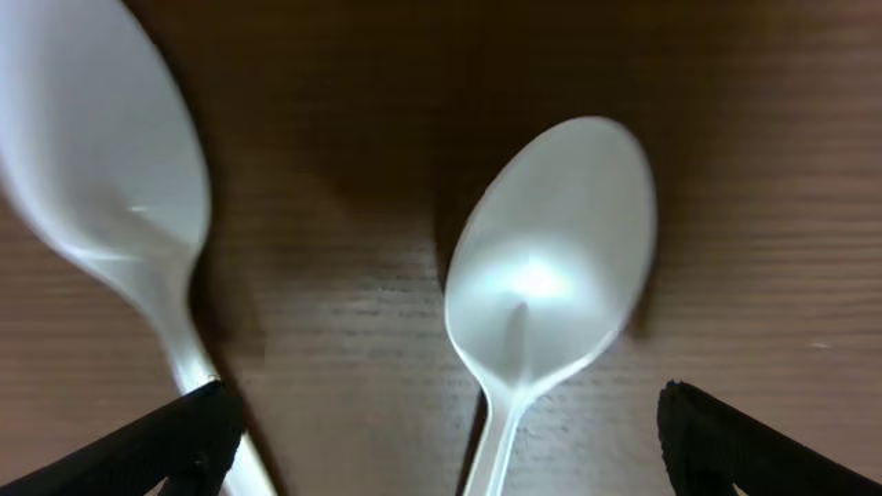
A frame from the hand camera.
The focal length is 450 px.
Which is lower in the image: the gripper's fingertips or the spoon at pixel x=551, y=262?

the gripper's fingertips

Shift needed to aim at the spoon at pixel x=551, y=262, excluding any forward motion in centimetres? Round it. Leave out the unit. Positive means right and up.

(2, 3)

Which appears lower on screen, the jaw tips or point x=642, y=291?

the jaw tips

